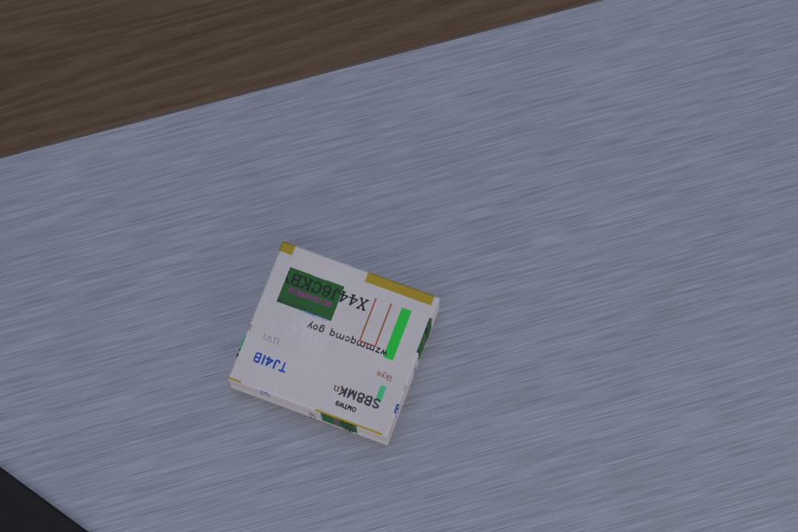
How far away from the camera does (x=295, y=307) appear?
1.00 m

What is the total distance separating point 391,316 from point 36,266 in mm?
190

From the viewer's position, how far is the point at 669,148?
104.6cm

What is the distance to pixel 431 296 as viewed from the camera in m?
1.00

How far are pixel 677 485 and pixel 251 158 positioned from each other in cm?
27.8

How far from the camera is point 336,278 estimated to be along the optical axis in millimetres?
1001

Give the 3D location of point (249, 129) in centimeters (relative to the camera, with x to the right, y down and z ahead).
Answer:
(-7.9, -7.2, 105.0)

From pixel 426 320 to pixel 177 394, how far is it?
0.439 feet

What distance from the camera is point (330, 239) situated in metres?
1.03

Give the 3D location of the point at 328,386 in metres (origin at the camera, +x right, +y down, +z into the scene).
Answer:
(-0.035, 0.060, 0.987)

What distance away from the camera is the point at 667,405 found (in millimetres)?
1013

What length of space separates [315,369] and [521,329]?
0.11m

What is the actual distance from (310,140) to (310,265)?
0.08 metres

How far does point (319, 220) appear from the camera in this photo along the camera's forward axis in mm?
1038

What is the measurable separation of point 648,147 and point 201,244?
0.24 metres

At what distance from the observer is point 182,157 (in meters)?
1.05

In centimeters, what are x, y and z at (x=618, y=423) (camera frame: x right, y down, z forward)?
(11.2, 8.0, 101.0)

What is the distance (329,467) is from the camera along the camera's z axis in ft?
3.30
